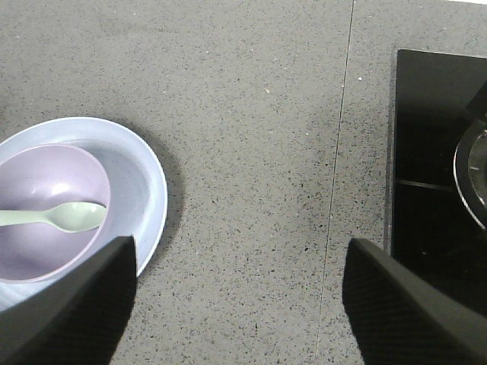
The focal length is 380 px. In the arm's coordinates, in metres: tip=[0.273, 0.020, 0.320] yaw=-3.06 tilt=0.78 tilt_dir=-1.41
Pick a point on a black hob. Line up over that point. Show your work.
Black hob: at (438, 241)
Where the gripper would land: (259, 311)
Error right in the picture ≈ 0.173 m
Error up in the picture ≈ 0.065 m
Picture right, in the arm's axes = (cos(yaw), sin(yaw)) = (cos(-3.06), sin(-3.06)) = (-0.997, -0.082)
Picture up, in the arm's axes = (-sin(yaw), cos(yaw)) = (0.082, -0.997)
Move = error right · picture right + error up · picture up = 0.173 · (-0.997, -0.082) + 0.065 · (0.082, -0.997) = (-0.167, -0.079) m
Goal = tip + move = (0.273, 0.020) + (-0.167, -0.079) = (0.106, -0.059) m
Length of the move = √((-0.167)² + (-0.079)²) = 0.185 m
Lined up before moving (within 0.02 m)? 0.185 ≥ 0.02, so no
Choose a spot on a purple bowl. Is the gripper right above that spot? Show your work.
Purple bowl: at (44, 176)
Where the gripper would land: (259, 311)
Error right in the picture ≈ -0.232 m
Error up in the picture ≈ 0.137 m
Picture right, in the arm's axes = (cos(yaw), sin(yaw)) = (cos(-3.06), sin(-3.06)) = (-0.997, -0.082)
Picture up, in the arm's axes = (-sin(yaw), cos(yaw)) = (0.082, -0.997)
Move = error right · picture right + error up · picture up = -0.232 · (-0.997, -0.082) + 0.137 · (0.082, -0.997) = (0.243, -0.118) m
Goal = tip + move = (0.273, 0.020) + (0.243, -0.118) = (0.516, -0.098) m
Length of the move = √(0.243² + (-0.118)²) = 0.270 m
Lined up (within 0.02 m)? 0.270 ≥ 0.02, so no
